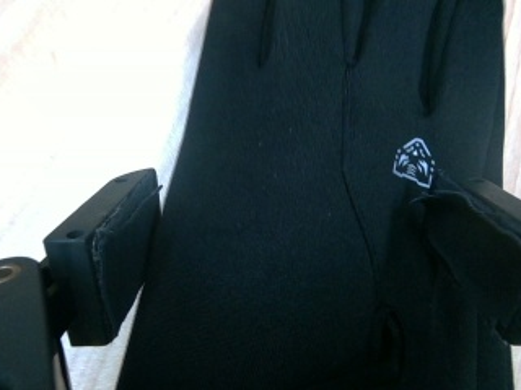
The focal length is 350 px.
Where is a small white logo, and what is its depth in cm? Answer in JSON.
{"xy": [414, 163], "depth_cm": 11.2}
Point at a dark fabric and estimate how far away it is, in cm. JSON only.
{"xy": [302, 298], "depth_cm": 9.9}
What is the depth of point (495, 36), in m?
0.137
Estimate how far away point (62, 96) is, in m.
0.122
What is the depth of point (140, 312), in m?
0.094
